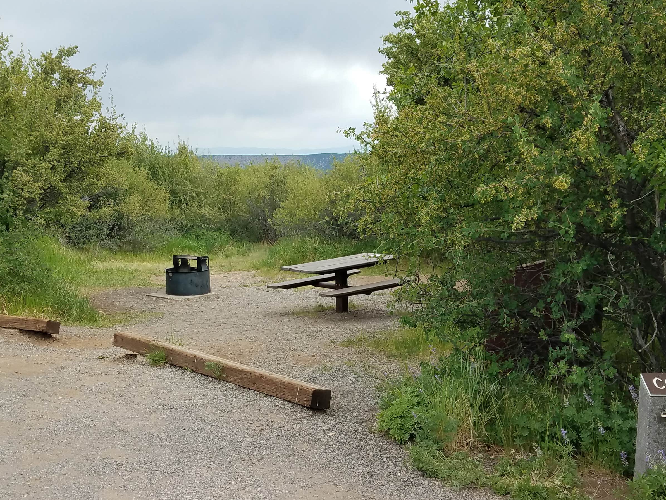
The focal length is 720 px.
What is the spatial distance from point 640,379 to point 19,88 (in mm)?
9699

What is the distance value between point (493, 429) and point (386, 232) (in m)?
1.58

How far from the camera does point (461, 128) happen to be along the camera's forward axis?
4.11 m

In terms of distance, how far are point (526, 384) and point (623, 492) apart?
41.7 inches

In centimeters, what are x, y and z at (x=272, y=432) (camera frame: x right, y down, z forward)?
(-40, 121, 471)

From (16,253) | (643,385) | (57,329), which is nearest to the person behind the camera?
(643,385)

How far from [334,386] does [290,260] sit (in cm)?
1020

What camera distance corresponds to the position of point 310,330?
843 centimetres

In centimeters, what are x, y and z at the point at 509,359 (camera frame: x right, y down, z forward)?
(117, 74, 493)

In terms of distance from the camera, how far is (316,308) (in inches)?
399

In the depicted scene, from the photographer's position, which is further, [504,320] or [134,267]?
[134,267]

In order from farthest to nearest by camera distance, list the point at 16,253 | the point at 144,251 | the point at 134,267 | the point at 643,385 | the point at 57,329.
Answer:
the point at 144,251
the point at 134,267
the point at 16,253
the point at 57,329
the point at 643,385

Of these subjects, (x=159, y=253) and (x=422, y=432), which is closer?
(x=422, y=432)

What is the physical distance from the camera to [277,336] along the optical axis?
806 cm

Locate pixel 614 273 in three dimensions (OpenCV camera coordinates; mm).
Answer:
(1620, 141, 4361)

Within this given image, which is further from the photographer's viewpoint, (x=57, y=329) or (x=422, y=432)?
(x=57, y=329)

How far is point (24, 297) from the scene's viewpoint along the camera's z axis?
8891 mm

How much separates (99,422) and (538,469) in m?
2.84

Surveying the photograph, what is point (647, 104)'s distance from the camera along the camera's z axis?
4.06 m

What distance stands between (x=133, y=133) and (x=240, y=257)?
6516 millimetres

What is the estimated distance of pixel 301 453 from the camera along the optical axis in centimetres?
435

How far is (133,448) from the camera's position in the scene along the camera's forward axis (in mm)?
4318

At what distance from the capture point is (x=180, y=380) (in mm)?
5962
